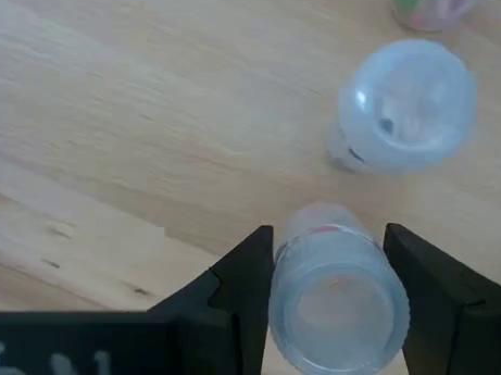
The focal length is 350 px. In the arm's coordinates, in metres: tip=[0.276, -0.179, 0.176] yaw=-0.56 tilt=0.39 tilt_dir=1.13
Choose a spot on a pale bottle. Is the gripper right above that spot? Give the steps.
Pale bottle: at (339, 303)
Going straight down, the gripper lands at: (323, 241)
Gap right in the picture ≈ 0.001 m
Gap up in the picture ≈ -0.010 m
Picture right, in the arm's axes = (cos(yaw), sin(yaw)) = (cos(-0.56), sin(-0.56)) = (0.847, -0.531)
Picture up, in the arm's axes = (-sin(yaw), cos(yaw)) = (0.531, 0.847)
Move = gap right · picture right + gap up · picture up = 0.001 · (0.847, -0.531) + (-0.010) · (0.531, 0.847) = (-0.004, -0.009) m
Goal = tip + move = (0.276, -0.179) + (-0.004, -0.009) = (0.272, -0.188) m
Length of the move = √((-0.004)² + (-0.009)²) = 0.010 m
Lined up (within 0.02 m)? 0.010 < 0.02, so yes
